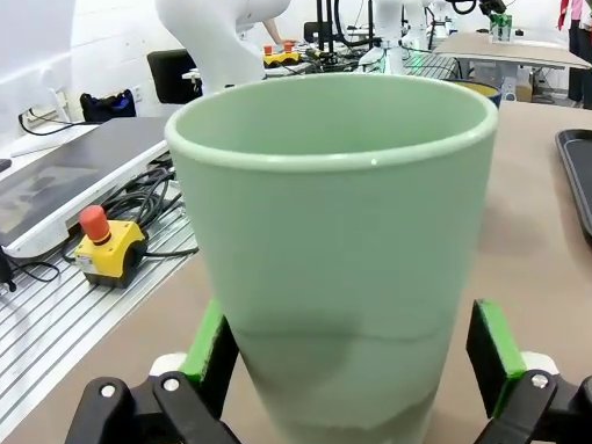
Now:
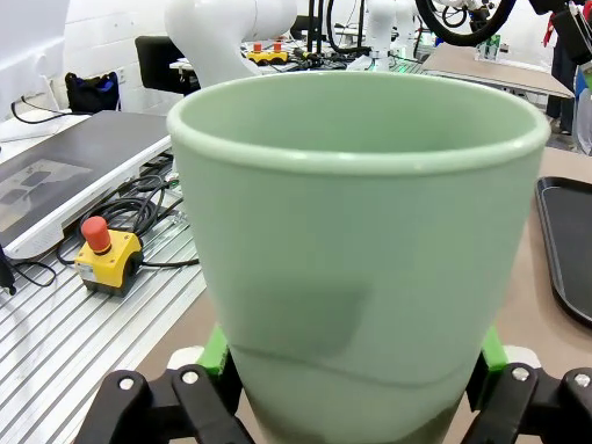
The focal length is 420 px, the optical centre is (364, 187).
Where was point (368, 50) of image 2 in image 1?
[379, 41]
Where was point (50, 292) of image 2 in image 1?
[53, 289]
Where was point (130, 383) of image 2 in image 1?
on the gripper
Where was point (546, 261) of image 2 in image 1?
[574, 208]
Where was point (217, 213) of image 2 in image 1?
on the gripper
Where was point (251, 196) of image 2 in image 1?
on the gripper
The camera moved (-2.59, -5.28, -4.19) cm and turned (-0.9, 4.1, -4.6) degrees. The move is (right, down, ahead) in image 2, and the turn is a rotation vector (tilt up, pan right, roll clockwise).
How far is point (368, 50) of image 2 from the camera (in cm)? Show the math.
Same point in image 1: (379, 41)
Lens distortion: too large to triangulate
Depth ≈ 168.5 cm
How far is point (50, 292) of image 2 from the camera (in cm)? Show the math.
Same point in image 1: (53, 289)
Lens distortion: too large to triangulate
Depth ≈ 48.0 cm
